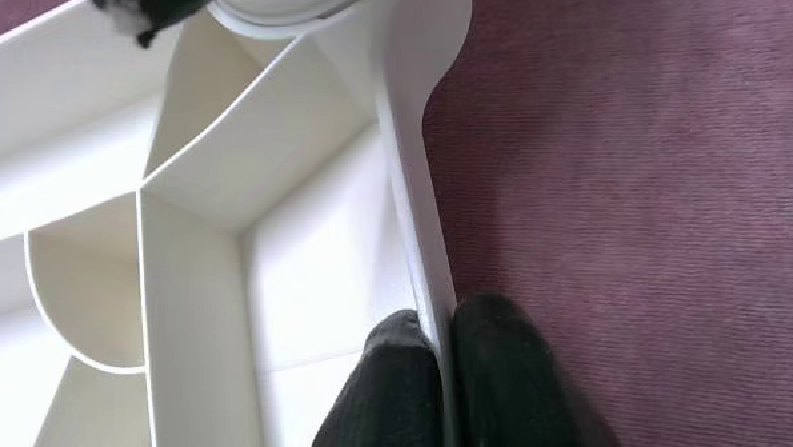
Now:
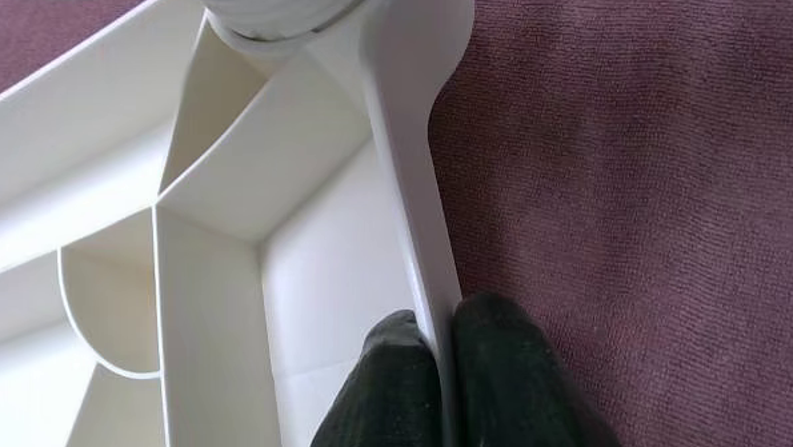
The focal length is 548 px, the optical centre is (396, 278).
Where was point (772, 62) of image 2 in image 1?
out of view
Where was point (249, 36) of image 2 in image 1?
moved
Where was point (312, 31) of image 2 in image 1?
moved
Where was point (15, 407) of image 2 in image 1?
out of view
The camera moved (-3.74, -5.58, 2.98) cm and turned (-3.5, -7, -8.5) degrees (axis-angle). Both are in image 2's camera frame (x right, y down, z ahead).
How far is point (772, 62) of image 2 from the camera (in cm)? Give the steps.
Match in image 1: out of view, so can't triangulate
Estimated depth ≈ 11.6 cm
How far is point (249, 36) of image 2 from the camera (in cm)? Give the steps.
Match in image 1: it moved, so can't triangulate
Estimated depth ≈ 10.4 cm
